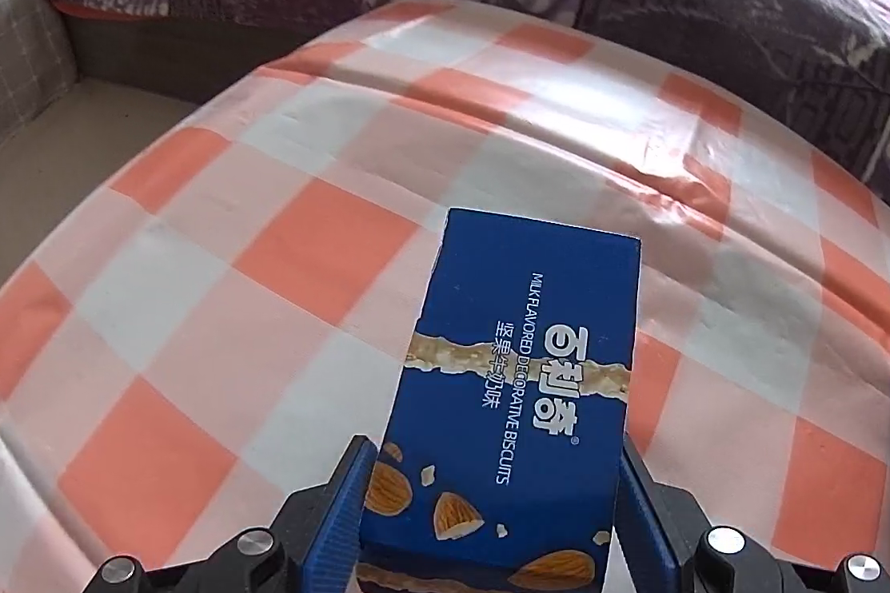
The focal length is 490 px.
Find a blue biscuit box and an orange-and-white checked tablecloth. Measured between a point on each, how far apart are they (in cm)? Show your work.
Blue biscuit box: at (517, 404), depth ≈ 10.8 cm
Orange-and-white checked tablecloth: at (181, 292), depth ≈ 16.6 cm
Offset across the image ≈ 13.1 cm
Depth offset = 16.6 − 10.8 = 5.8 cm
Total distance = √(offset across the image² + depth offset²) = √(13.1² + 5.8²) = 14.3 cm
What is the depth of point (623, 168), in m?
0.212
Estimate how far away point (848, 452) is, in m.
0.157
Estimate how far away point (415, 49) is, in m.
0.266
